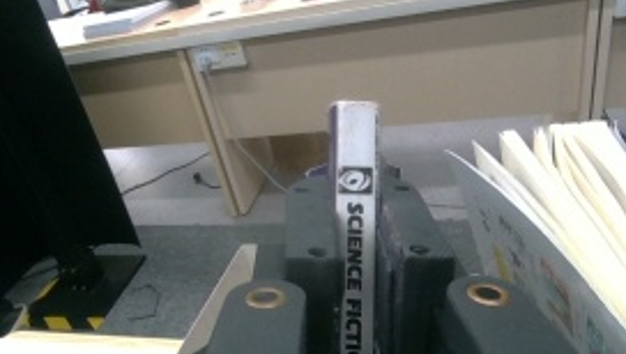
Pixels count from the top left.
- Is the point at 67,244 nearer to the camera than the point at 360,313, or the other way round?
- Between the point at 360,313 and the point at 67,244, the lens is nearest to the point at 360,313.
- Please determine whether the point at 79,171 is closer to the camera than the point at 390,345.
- no
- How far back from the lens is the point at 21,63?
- The point at 21,63 sits 1.30m from the camera.
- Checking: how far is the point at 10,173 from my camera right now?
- The camera depth at the point at 10,173 is 1.44m.
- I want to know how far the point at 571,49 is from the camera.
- The distance between the lens and the point at 571,49 is 1.36m.
